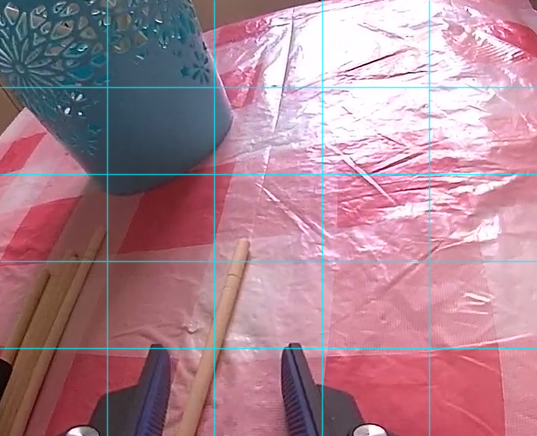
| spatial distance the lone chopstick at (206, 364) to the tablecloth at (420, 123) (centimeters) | 14.7 |
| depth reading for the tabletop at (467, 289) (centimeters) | 12.7 |
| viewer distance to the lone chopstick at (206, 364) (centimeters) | 13.9 |
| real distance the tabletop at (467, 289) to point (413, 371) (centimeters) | 3.3 |
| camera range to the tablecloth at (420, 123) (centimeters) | 19.4 |
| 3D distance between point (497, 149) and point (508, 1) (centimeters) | 19.9 |
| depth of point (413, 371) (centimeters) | 11.5 |
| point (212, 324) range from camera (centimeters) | 15.3 |
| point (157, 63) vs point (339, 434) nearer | point (339, 434) |
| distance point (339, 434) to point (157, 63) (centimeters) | 17.8 |
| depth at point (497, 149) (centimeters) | 16.5 |
